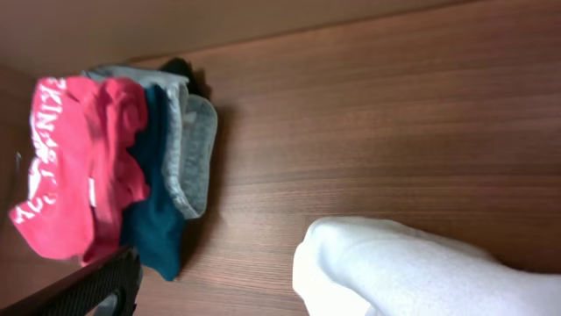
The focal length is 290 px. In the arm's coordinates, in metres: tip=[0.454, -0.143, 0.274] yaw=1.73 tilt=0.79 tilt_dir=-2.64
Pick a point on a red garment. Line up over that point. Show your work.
Red garment: pixel (88, 113)
Spot straight below the gripper: (352, 246)
Error right in the image ≈ -0.274 m
Error up in the image ≈ 0.145 m
Image right, in the arm's axes = (cos(yaw), sin(yaw)) = (cos(1.73), sin(1.73)) = (-0.159, 0.987)
Image up, in the arm's axes = (-sin(yaw), cos(yaw)) = (-0.987, -0.159)
Move = error right × image right + error up × image up = -0.274 × (-0.159, 0.987) + 0.145 × (-0.987, -0.159) = (-0.100, -0.293) m
New position = tip + move = (0.454, -0.143) + (-0.100, -0.293) = (0.354, -0.436) m
Distance to move = √((-0.100)² + (-0.293)²) = 0.310 m
Lined up before the move (within 0.02 m)? 0.310 ≥ 0.02, so no
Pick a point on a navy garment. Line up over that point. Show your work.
Navy garment: pixel (152, 219)
Spot straight below the gripper: (352, 246)
Error right in the image ≈ -0.238 m
Error up in the image ≈ 0.031 m
Image right, in the arm's axes = (cos(yaw), sin(yaw)) = (cos(1.73), sin(1.73)) = (-0.159, 0.987)
Image up, in the arm's axes = (-sin(yaw), cos(yaw)) = (-0.987, -0.159)
Move = error right × image right + error up × image up = -0.238 × (-0.159, 0.987) + 0.031 × (-0.987, -0.159) = (0.007, -0.240) m
New position = tip + move = (0.454, -0.143) + (0.007, -0.240) = (0.461, -0.383) m
Distance to move = √(0.007² + (-0.240)²) = 0.240 m
Lined up before the move (within 0.02 m)? 0.240 ≥ 0.02, so no
